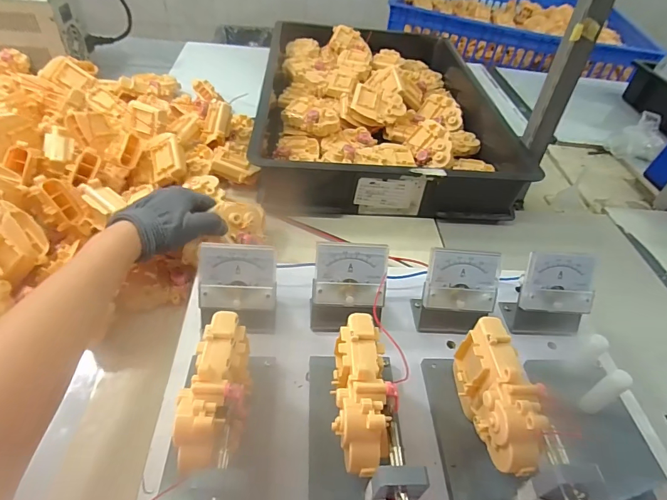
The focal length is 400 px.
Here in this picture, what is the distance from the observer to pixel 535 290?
367 millimetres

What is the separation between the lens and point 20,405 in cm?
24.9

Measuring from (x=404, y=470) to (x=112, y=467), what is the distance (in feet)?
0.89

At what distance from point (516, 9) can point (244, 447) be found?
1.82 metres

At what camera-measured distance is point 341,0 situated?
2.05 metres

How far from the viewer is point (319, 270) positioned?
349 millimetres

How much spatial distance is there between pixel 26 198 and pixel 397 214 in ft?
1.55

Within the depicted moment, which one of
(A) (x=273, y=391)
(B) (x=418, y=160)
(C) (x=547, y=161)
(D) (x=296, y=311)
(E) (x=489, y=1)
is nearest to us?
(A) (x=273, y=391)

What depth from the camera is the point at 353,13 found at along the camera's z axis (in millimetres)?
2092

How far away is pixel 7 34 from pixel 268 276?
794mm

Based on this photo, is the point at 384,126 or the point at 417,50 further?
the point at 417,50

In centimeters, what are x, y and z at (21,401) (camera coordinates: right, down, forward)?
(-19.6, 9.5, 25.0)

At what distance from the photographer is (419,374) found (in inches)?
13.67

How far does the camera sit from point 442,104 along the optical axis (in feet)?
2.54

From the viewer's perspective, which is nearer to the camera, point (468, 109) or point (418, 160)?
point (418, 160)

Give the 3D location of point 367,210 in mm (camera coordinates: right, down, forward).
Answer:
(51, -59, 598)

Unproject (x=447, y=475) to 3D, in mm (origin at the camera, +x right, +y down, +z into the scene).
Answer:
(82, 163, 288)

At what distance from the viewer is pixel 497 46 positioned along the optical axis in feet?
3.98

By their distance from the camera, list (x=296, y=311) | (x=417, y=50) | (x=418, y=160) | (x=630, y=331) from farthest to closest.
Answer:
(x=417, y=50) > (x=418, y=160) > (x=630, y=331) > (x=296, y=311)

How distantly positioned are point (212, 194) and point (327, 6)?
6.286 feet

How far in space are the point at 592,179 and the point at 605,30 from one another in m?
0.92

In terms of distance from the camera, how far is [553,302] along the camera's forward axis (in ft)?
1.22
